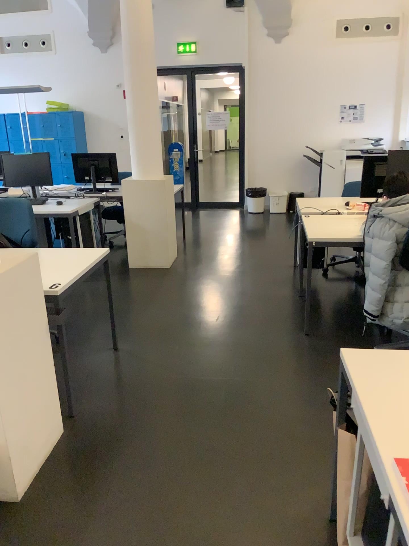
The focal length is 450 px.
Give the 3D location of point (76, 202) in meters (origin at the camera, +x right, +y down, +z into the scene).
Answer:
(-1.35, -0.68, 4.82)

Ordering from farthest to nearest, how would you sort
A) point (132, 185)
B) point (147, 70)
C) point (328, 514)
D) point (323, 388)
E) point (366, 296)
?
point (132, 185) > point (147, 70) > point (366, 296) > point (323, 388) > point (328, 514)

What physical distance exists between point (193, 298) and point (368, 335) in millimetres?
1521

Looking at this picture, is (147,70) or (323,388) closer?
(323,388)

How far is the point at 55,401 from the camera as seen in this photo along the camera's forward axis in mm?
2221

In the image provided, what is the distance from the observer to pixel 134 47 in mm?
4402

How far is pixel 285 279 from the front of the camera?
14.7ft

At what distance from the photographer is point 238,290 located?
166 inches

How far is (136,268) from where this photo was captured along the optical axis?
4.90m

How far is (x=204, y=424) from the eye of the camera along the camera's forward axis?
2.34m

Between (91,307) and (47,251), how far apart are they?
1.13 m

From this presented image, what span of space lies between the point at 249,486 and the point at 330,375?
108 cm

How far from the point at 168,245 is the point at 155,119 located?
1317 mm

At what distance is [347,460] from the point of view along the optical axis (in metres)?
1.52

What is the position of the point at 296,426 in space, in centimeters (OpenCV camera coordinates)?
(47, 81, 231)

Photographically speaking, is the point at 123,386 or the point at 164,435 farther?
the point at 123,386

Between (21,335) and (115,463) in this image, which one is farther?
(115,463)

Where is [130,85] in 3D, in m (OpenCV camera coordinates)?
(-0.74, -1.81, 4.53)

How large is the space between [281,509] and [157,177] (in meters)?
3.63

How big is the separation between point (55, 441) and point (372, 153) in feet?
10.7

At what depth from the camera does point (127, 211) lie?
4891 millimetres

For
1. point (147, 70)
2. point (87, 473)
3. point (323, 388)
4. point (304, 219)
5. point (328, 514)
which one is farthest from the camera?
point (147, 70)

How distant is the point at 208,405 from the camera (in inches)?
98.7
